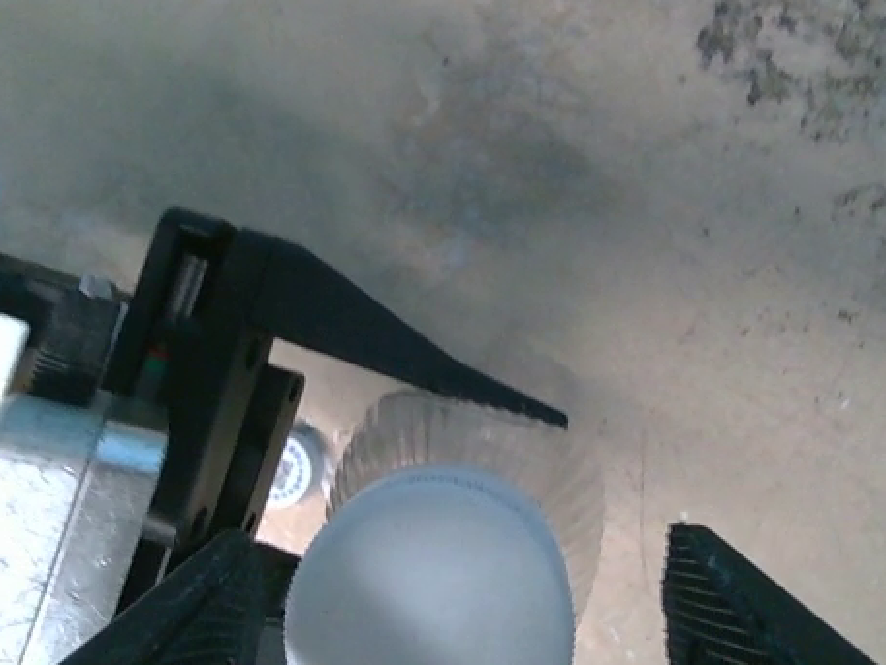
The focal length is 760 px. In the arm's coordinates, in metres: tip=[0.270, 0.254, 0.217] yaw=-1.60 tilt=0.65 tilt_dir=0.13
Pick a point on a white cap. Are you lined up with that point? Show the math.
White cap: pixel (433, 625)
Going straight down, the gripper lands at: (464, 566)
Gap right in the picture ≈ -0.004 m
Gap up in the picture ≈ -0.007 m
Picture right, in the arm's axes = (cos(yaw), sin(yaw)) = (cos(-1.60), sin(-1.60)) = (-0.029, -1.000)
Picture up, in the arm's axes = (-sin(yaw), cos(yaw)) = (1.000, -0.029)
Move = gap right × picture right + gap up × picture up = -0.004 × (-0.029, -1.000) + (-0.007) × (1.000, -0.029) = (-0.007, 0.004) m
Target = tip + move = (0.270, 0.254) + (-0.007, 0.004) = (0.263, 0.258) m
Length of the move = √((-0.007)² + 0.004²) = 0.008 m
Lined up (within 0.02 m)? 0.008 < 0.02, so yes
